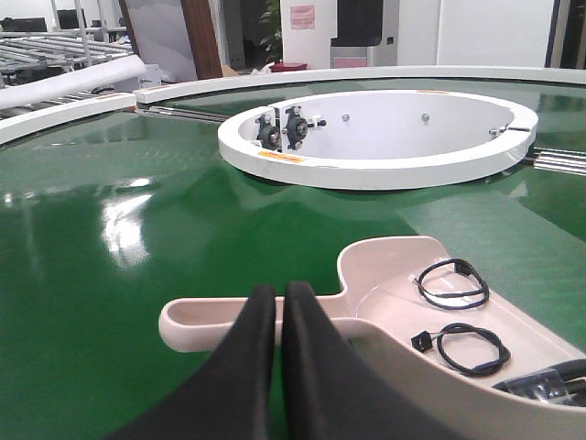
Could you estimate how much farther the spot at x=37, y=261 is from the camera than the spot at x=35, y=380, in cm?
Approximately 17 cm.

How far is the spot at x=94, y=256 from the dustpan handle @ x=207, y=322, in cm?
Approximately 30 cm.

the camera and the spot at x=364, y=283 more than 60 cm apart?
No.

